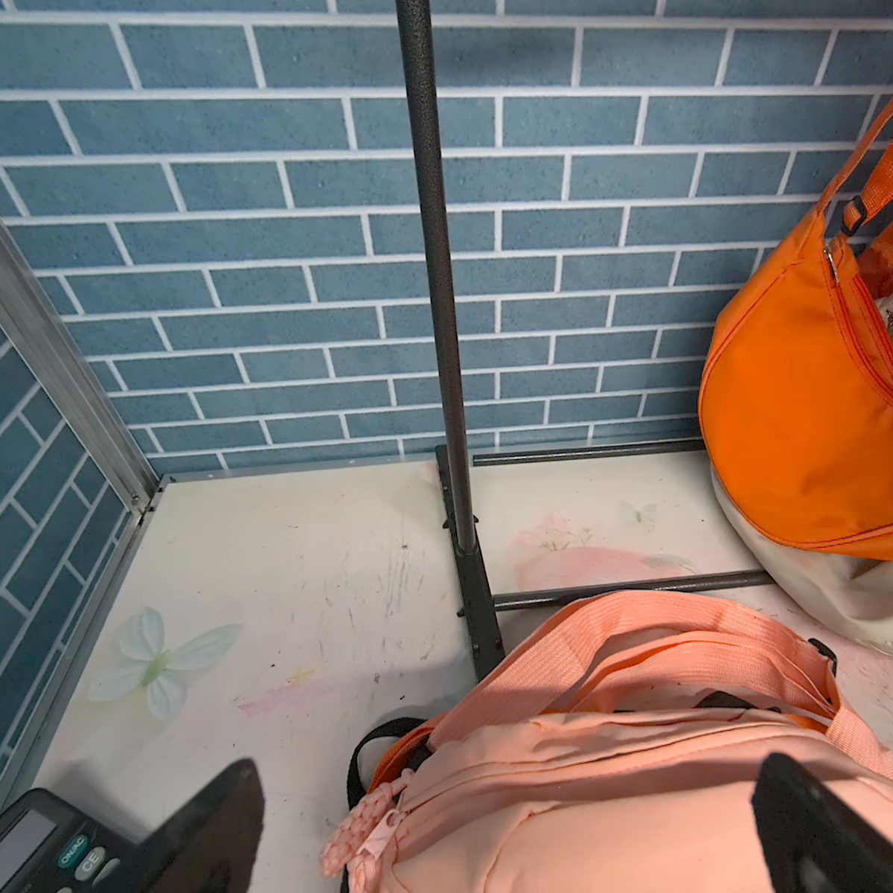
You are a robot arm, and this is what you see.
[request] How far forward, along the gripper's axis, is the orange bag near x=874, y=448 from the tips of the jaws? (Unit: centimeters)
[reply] Still 31.1 centimeters.
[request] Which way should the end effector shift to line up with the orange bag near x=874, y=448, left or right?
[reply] Right!
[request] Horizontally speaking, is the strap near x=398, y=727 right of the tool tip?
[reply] no
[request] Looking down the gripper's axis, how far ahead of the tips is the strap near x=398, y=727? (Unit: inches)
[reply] Estimated 7.8 inches.
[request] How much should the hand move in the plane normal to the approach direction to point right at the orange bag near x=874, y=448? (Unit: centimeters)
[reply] Move the gripper 29.8 centimeters to the right and 7.6 centimeters down.
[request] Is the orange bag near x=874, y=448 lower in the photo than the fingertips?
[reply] No.
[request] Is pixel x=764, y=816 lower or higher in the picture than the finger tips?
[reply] Pixel x=764, y=816 is lower in the picture.
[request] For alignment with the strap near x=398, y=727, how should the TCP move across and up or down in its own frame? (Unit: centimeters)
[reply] To line the gripper up with the strap near x=398, y=727 in its own frame, it should move 8.4 centimeters to the left and 24.4 centimeters down.
